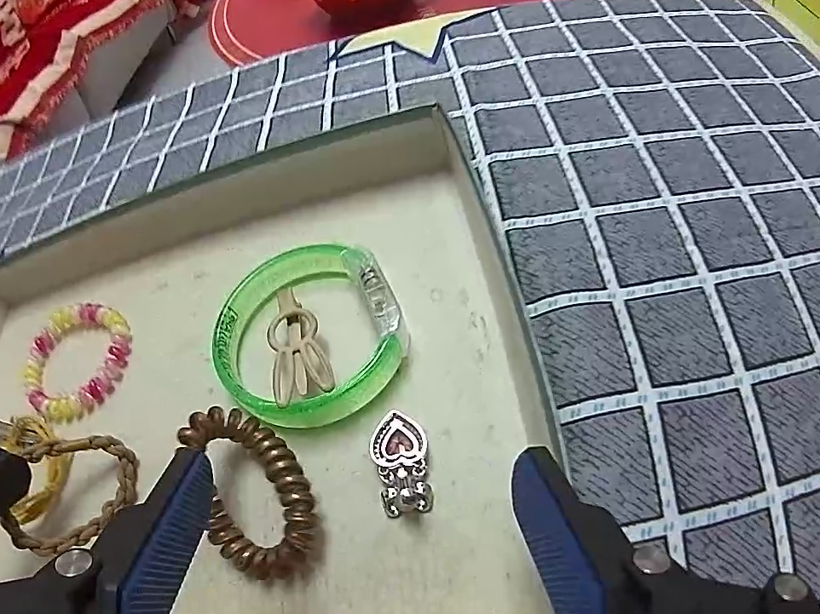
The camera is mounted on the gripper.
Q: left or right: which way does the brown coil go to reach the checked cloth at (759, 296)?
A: right
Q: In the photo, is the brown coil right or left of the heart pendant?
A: left
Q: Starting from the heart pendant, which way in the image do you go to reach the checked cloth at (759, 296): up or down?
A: up
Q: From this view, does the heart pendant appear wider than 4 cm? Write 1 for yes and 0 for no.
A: 0
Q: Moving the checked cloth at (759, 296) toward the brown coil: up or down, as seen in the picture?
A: down
